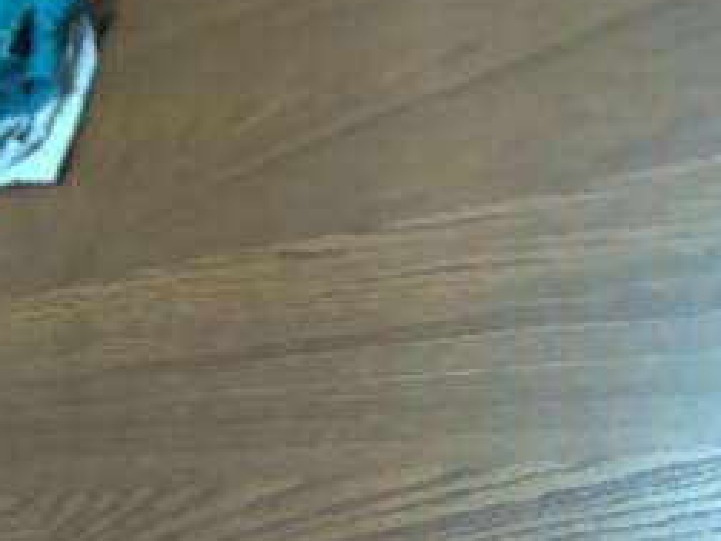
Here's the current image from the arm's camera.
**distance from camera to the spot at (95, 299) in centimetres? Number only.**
73.7

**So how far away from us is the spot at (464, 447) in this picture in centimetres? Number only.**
55.0

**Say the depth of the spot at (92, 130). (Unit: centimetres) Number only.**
79.9

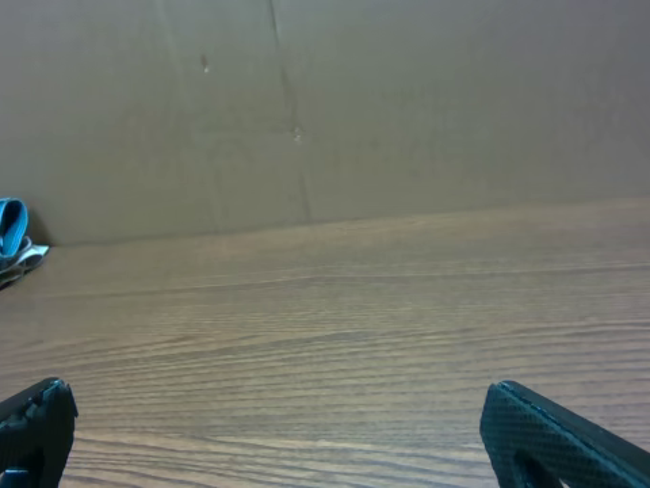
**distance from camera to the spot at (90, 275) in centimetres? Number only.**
59.5

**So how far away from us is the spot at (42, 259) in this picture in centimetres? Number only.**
67.1

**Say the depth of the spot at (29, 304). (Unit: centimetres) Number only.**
54.0

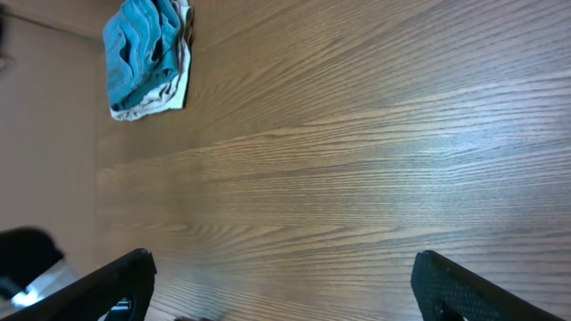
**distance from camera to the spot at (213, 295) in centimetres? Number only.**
56.8

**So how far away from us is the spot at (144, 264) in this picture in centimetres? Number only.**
8.9

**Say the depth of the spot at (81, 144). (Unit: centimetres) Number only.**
89.7

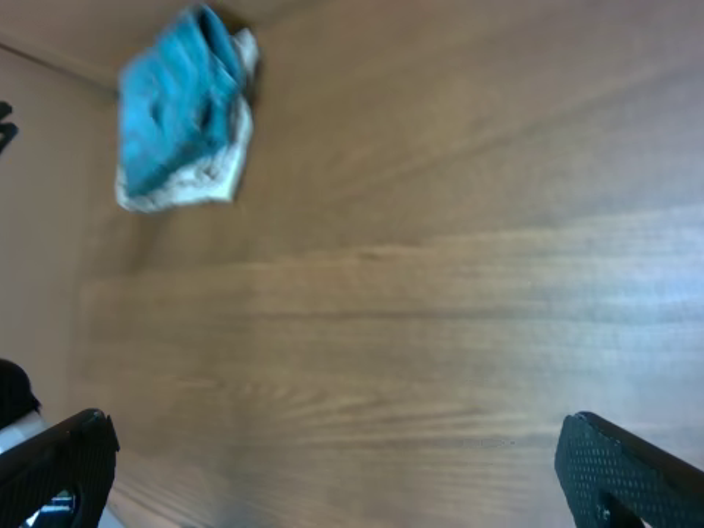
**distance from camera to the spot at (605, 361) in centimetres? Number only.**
38.5

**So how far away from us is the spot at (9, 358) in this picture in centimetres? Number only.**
85.7

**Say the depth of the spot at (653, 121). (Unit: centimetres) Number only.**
39.4

